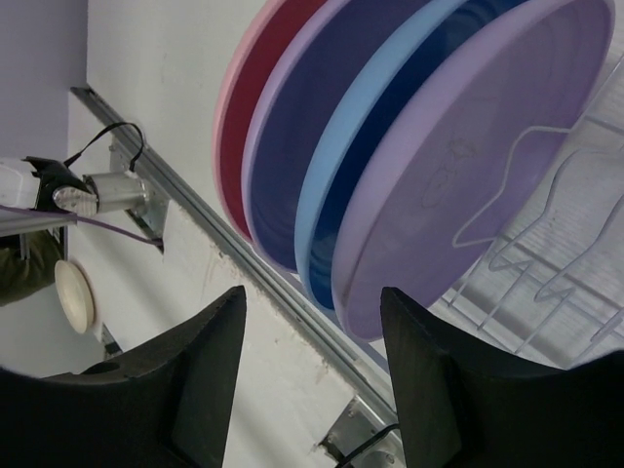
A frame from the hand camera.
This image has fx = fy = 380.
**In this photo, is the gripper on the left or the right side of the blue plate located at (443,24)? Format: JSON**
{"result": "left"}

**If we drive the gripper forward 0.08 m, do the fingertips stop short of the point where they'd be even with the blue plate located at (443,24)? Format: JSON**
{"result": false}

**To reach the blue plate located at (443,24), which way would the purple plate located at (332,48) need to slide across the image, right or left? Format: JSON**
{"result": "right"}

